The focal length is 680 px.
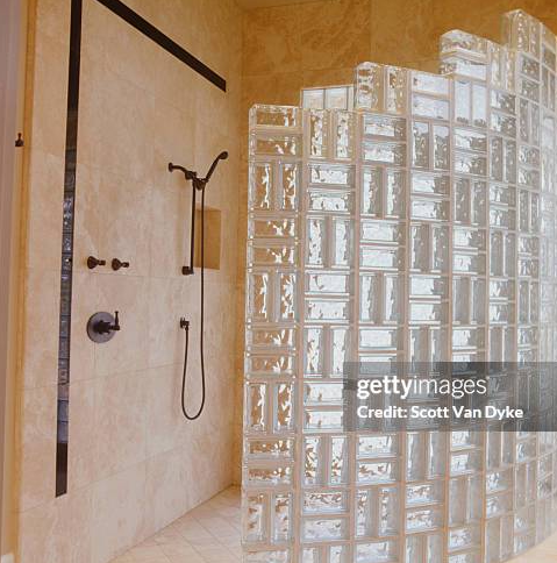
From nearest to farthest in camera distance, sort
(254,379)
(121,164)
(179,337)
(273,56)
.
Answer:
(254,379)
(121,164)
(179,337)
(273,56)

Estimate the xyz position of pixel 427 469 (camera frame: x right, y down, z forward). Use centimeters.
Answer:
(59, 75, 273)

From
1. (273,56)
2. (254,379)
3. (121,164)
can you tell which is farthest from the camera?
(273,56)

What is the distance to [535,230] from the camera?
319 cm

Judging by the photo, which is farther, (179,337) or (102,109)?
(179,337)

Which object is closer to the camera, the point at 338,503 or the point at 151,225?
the point at 338,503

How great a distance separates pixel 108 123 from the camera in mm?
2963

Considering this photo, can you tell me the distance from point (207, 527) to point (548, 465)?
1721 millimetres

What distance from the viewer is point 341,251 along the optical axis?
2.63 m

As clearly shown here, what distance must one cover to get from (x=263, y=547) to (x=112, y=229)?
1453mm

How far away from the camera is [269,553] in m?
2.54

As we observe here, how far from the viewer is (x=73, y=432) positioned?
276 centimetres

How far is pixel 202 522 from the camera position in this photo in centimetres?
356

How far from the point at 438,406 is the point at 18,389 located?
161cm

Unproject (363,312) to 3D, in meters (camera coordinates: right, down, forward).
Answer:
(0.33, 0.12, 2.64)

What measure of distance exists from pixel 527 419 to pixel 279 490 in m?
1.29

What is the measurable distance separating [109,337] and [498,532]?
1.87m

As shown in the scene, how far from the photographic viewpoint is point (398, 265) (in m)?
2.69

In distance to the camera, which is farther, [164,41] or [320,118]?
[164,41]

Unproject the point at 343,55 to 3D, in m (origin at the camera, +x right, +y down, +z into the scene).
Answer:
(0.40, -1.40, 4.23)

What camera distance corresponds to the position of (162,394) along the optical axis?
11.3ft

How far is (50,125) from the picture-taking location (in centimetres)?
260

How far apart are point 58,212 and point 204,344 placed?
1.44 m
